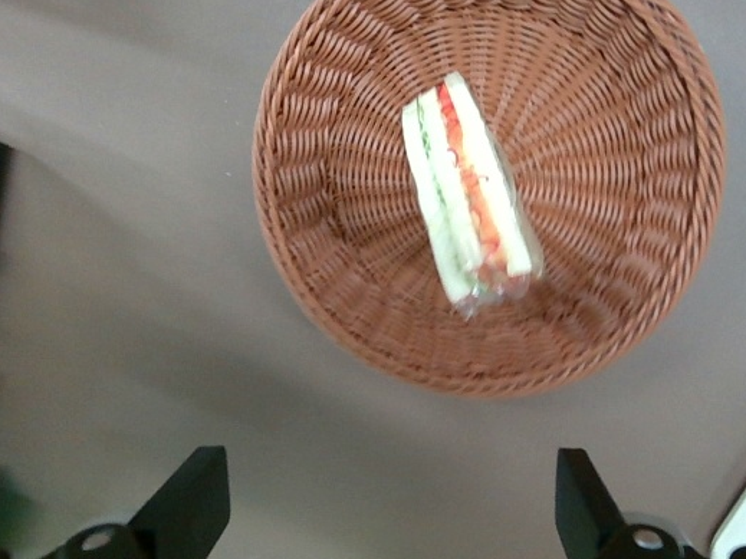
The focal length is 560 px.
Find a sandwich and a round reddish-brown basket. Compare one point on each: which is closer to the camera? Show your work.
Sandwich: at (466, 200), depth ~ 30.5 cm
Round reddish-brown basket: at (621, 141), depth ~ 36.6 cm
Compare the depths: 30.5 < 36.6
Answer: sandwich
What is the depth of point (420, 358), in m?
0.395
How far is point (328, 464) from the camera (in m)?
0.481
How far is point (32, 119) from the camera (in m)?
0.423
